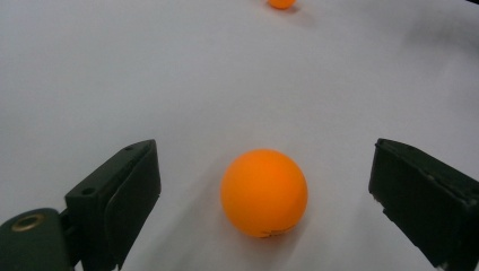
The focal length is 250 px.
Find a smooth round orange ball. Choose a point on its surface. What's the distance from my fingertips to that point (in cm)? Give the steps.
Where the fingertips would meet: pixel (260, 151), depth ≈ 11.4 cm
Smooth round orange ball: pixel (263, 183), depth ≈ 10.1 cm
Forward = object depth - fingertip depth = 10.1 - 11.4 = -1.3 cm
Right of the fingertips ≈ 0.0 cm
Down from the fingertips ≈ 1.2 cm
Total distance = √(forward² + right² + down²) = √((-1.3)² + 0.0² + 1.2²) = 1.8 cm
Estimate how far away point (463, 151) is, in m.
0.176
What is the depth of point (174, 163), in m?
0.144
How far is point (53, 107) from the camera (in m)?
0.160
